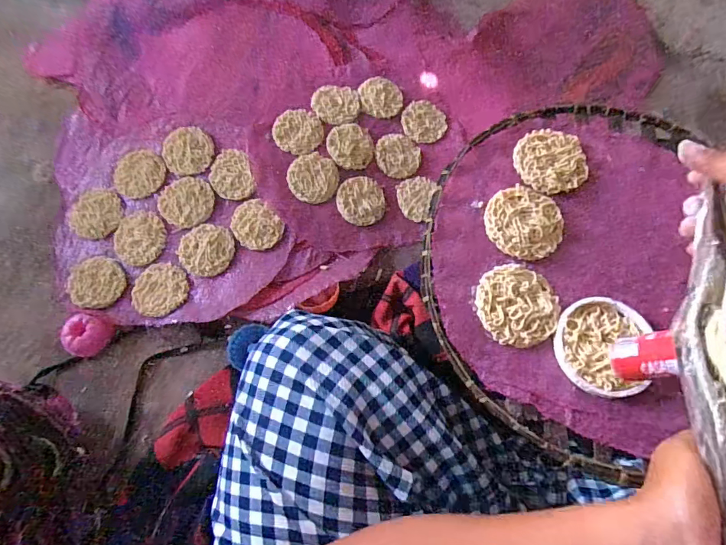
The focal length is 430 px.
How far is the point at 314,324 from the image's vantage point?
414 millimetres

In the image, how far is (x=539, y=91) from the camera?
0.799m

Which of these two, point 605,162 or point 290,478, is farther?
point 605,162

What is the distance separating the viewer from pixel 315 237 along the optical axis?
632 millimetres

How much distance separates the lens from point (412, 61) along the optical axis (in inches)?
30.01

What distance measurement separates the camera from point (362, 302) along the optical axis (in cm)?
61.4

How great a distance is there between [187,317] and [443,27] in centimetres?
67.8

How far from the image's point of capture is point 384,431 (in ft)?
1.271

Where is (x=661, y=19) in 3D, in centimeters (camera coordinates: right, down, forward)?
(54.5, -46.2, 78.7)

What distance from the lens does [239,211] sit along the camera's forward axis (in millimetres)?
630

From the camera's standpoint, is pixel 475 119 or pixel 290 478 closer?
pixel 290 478

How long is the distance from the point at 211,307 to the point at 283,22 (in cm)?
50.7

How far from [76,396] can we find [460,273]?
1.662 ft

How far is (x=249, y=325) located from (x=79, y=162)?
0.375 meters

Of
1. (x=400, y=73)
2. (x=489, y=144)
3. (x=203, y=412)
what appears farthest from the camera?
(x=400, y=73)

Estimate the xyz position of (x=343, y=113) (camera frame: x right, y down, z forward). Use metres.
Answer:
(-0.032, -0.255, 0.693)

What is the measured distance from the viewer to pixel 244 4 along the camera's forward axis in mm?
743

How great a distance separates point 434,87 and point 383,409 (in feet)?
1.934

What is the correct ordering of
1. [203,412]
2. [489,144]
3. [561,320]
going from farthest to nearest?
[203,412] > [489,144] > [561,320]

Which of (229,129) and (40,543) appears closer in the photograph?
(40,543)

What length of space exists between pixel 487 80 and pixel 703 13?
38.8 cm

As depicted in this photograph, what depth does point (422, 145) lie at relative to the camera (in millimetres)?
716

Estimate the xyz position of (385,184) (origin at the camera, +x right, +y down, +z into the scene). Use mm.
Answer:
(36, -139, 678)
